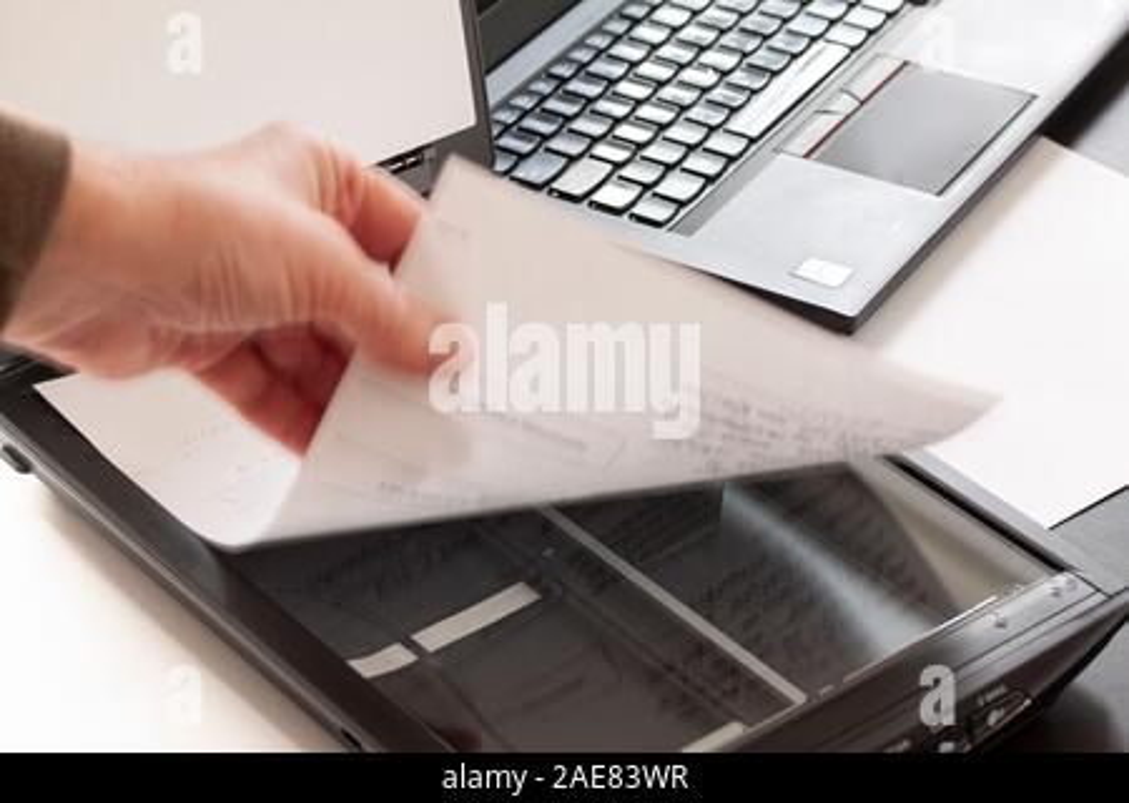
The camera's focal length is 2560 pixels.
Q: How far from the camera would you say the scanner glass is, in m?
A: The scanner glass sits 0.721m from the camera.
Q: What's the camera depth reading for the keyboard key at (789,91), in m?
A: The distance between the lens and the keyboard key at (789,91) is 0.967m.
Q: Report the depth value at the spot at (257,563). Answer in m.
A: The range from the camera to the spot at (257,563) is 0.727m.
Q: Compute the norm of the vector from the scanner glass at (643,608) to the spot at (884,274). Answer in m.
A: The scanner glass at (643,608) and the spot at (884,274) sit about 0.201m from each other.
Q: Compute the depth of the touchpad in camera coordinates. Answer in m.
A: The touchpad lies at roughly 0.944m from the camera.
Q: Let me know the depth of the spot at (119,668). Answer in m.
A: The spot at (119,668) is at a depth of 0.757m.
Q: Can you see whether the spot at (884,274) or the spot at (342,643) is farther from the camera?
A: Depth comparison of the spot at (884,274) and the spot at (342,643): the farther is the spot at (884,274).
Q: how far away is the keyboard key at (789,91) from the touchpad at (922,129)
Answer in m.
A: Measured point to point, the touchpad at (922,129) and the keyboard key at (789,91) are 0.055m apart.
